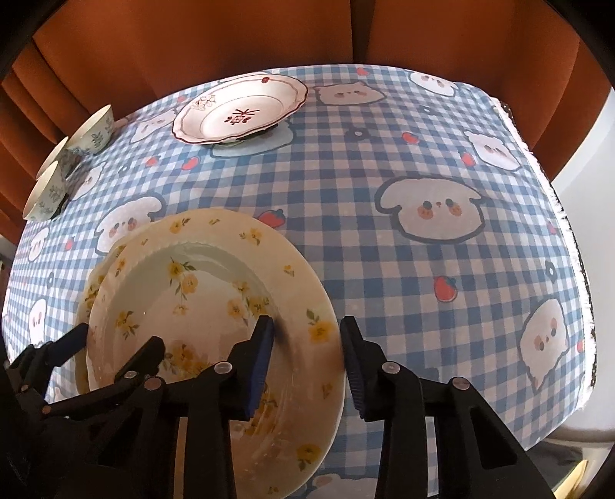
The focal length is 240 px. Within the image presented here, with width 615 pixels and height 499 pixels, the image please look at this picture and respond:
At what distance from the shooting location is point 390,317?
0.532 ft

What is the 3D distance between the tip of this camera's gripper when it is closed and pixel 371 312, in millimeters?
58

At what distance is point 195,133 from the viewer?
0.243 meters

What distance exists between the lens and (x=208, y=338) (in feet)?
0.480

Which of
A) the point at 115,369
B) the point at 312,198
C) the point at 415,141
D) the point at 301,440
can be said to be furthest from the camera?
the point at 415,141

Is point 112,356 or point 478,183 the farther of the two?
point 478,183

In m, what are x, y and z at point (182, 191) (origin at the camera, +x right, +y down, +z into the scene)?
(-0.134, -0.078, 0.224)

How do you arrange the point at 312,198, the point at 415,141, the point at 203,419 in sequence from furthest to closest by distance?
the point at 415,141
the point at 312,198
the point at 203,419

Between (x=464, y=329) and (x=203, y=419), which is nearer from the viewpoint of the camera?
(x=203, y=419)

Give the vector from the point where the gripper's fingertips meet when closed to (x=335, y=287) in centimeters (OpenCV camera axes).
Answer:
(2.1, -1.9, 4.5)

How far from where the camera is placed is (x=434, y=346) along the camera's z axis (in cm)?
15.1

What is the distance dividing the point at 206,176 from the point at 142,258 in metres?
0.125

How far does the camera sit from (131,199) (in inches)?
9.12

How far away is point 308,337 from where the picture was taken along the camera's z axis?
10.9cm

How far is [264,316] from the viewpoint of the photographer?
0.117 meters

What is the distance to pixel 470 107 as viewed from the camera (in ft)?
0.901

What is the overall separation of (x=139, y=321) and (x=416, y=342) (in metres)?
0.213

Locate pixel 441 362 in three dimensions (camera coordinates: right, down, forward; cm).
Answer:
(10.2, 7.5, 14.5)

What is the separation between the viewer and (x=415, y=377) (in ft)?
0.231

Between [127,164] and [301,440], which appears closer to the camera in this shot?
[301,440]

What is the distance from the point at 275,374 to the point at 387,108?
1.107 ft

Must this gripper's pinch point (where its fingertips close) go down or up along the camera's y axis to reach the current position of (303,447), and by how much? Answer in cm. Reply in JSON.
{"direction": "down", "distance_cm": 5.0}

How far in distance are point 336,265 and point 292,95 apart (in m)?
0.229

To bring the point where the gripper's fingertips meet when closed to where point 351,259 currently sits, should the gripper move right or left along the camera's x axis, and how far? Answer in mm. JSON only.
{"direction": "right", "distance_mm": 34}

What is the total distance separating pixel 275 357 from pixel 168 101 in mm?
506

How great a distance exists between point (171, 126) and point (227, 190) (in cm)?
21.7

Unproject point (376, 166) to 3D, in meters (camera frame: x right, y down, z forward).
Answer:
(0.072, -0.098, 0.219)
